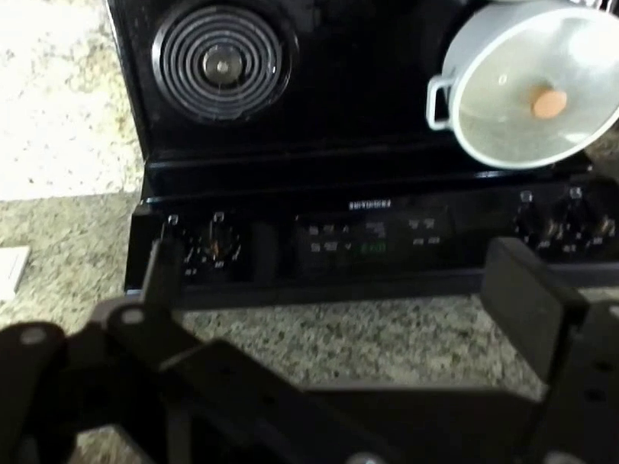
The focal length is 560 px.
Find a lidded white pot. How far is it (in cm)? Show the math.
Location: (534, 85)
Endpoints: (462, 27), (605, 131)
Size in pixels = sqrt((605 - 462)^2 + (131 - 27)^2) = 177 px
Physical size ≈ 24.1 cm
Depth = focal length * physical size / size in pixels = 560 * 24.1 / 177 = 76.2 cm
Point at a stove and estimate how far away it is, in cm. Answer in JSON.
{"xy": [337, 107], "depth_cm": 93.9}
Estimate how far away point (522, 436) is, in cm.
8.5
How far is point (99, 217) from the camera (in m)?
1.07
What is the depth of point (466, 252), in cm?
85.5
